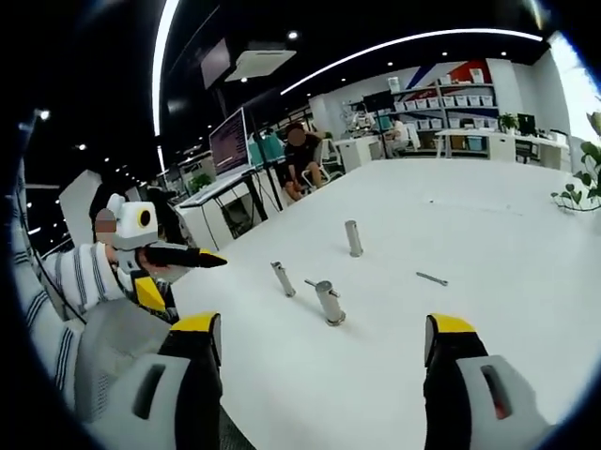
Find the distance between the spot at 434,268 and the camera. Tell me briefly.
Close to 26.0 centimetres.
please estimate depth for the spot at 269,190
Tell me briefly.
Depth: 220.5 centimetres.
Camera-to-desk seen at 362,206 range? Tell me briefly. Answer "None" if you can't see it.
Close to 54.3 centimetres.
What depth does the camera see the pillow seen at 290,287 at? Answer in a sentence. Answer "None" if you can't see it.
None
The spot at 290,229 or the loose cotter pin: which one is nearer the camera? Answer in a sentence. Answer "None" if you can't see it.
That would be the loose cotter pin.
